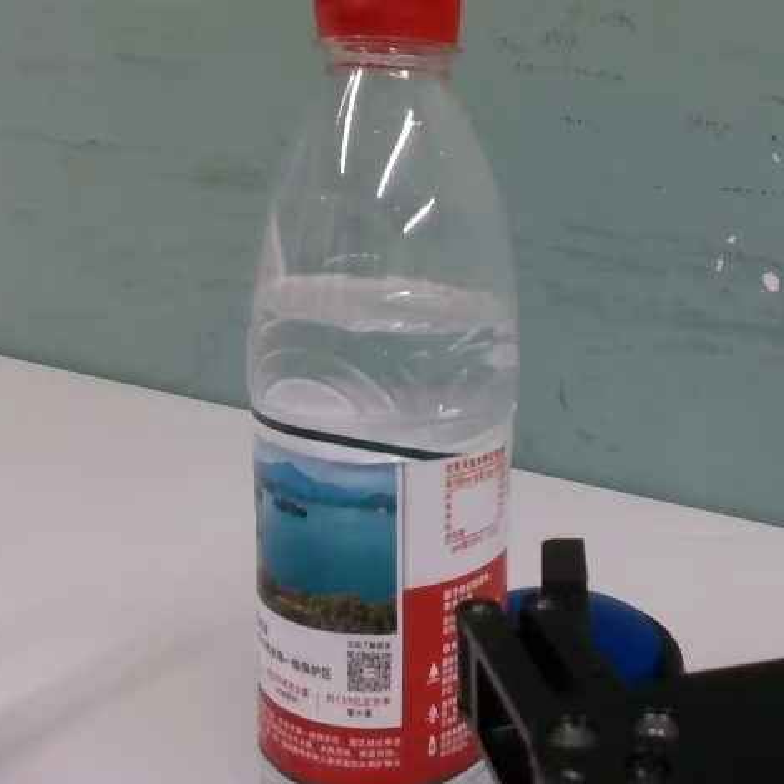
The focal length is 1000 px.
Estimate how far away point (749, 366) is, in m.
0.50
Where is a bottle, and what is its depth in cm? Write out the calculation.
Position in the image: (381, 344)
Endpoints: (251, 398), (514, 398)
Size in the image = 514 - 251 = 263 px
Actual size ~ 6.0 cm
Distance from the camera = focal length * actual size / size in the image = 1000 * 6.0 / 263 = 22.8 cm
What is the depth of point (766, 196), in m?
0.48
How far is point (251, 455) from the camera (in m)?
0.57
